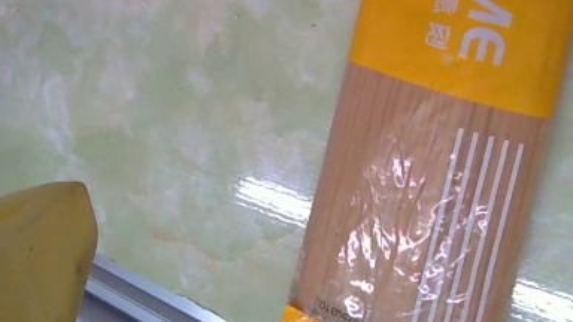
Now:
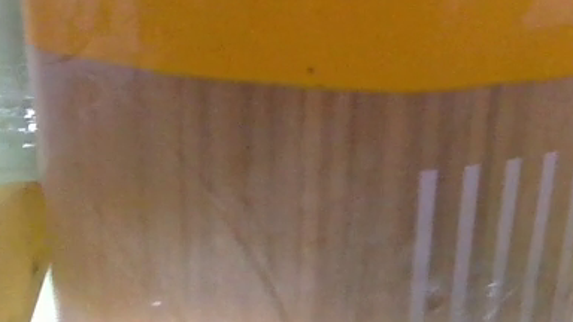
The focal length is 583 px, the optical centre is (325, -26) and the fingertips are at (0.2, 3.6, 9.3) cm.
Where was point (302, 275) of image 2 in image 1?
[414, 156]
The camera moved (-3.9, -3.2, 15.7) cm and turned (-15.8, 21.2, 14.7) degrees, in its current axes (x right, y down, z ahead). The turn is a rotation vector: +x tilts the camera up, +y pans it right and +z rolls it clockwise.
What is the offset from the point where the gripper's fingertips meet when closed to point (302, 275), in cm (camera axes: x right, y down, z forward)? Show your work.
Match in image 1: (414, 156)
Lens distortion: small
Corrected for the turn = (414, 156) rotated by (15.8, -21.2, -14.7) degrees = (219, -10)
Disparity in y = -10 - 275 = -285 px
Pixels from centre = -10 - (-26) = 16 px
Depth = (focal length · move down - pixels from centre · move ahead) / disparity = (583 · (-3.2) - 16 · 15.7) / (-285) = (-1865.6 - 251.2) / (-285) = -2116.8 / (-285) = 7.4 cm
Right of the camera = (x - centre x) · depth / focal length = (302 - 325) · 7.4 / 583 = -0.3 cm
Down from the camera = (y - centre y) · depth / focal length = (275 - (-26)) · 7.4 / 583 = 3.8 cm
From the fingertips = (right, down, depth) - fingertips = (-0.3, 3.8, 7.4) - (0.2, 3.6, 9.3) = (-0.5, 0.2, -1.9) cm
Between the fingers? yes
